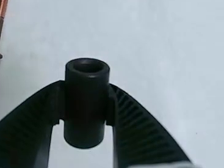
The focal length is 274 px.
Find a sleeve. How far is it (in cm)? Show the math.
Location: (86, 103)
Edge pixels: (84, 148), (88, 58)
Span in pixels = √((88 − 84)² + (148 − 58)²) = 90 px
Actual span ≈ 4.4 cm
Depth = focal length × actual span ÷ span in pixels = 274 × 4.4 ÷ 90 = 13.4 cm
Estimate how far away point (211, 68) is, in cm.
25.6
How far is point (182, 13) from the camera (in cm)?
27.2
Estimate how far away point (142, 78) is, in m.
0.257
